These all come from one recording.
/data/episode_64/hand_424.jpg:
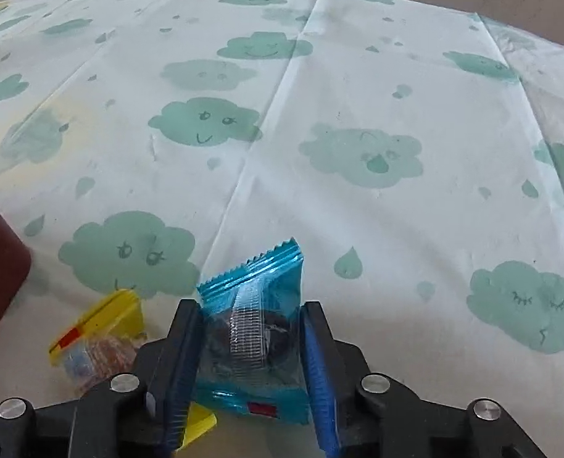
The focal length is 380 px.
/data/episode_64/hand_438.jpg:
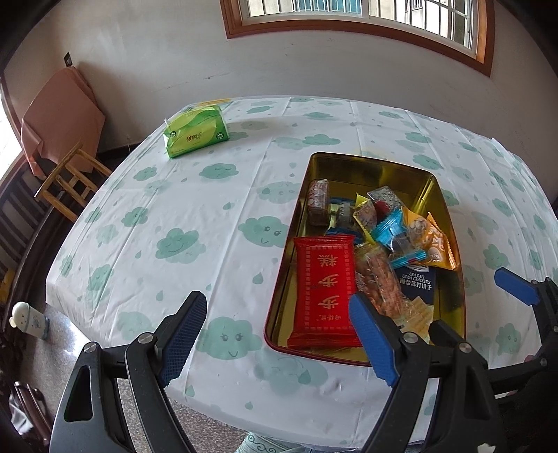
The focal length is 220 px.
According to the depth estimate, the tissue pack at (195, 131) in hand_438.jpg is 367 millimeters from the camera.
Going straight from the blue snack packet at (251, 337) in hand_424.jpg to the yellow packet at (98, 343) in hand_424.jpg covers 50 millimeters.
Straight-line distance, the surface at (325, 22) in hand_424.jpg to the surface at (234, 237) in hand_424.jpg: 232 millimeters.
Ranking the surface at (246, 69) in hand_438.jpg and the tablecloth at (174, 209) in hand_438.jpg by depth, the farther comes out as the surface at (246, 69) in hand_438.jpg.
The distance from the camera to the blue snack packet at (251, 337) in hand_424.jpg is 102 millimeters.
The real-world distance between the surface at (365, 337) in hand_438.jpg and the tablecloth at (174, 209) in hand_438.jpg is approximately 306 millimeters.
